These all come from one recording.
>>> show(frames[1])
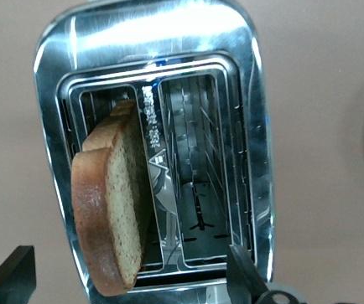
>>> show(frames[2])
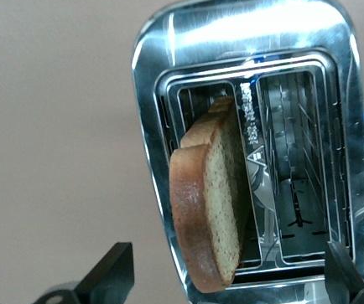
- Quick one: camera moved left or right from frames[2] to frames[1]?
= right
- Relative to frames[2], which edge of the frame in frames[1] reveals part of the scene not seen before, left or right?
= right
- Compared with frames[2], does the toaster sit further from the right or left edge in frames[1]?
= right
